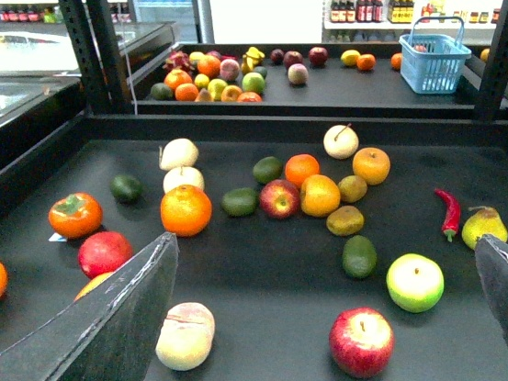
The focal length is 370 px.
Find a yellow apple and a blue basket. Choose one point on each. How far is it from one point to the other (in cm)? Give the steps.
Yellow apple: pixel (372, 165), depth ≈ 85.3 cm
Blue basket: pixel (435, 61), depth ≈ 133.9 cm
Difference across the image ≈ 51.0 cm
Depth difference = 133.9 − 85.3 = 48.6 cm
Total distance = √(difference across the image² + depth difference²) = √(51.0² + 48.6²) = 70.4 cm
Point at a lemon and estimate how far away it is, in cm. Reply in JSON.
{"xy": [351, 58], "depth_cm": 170.5}
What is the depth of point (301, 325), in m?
0.547
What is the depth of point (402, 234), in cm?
71.8
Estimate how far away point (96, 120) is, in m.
1.045
